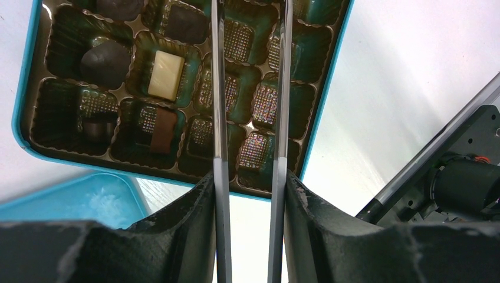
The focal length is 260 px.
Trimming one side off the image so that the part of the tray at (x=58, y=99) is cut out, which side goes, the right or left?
Left.
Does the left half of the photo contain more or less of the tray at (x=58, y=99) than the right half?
More.
